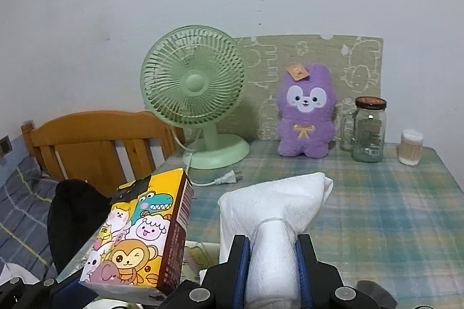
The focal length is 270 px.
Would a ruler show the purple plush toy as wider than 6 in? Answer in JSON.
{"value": false}

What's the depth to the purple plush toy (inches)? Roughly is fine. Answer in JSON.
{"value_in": 23}

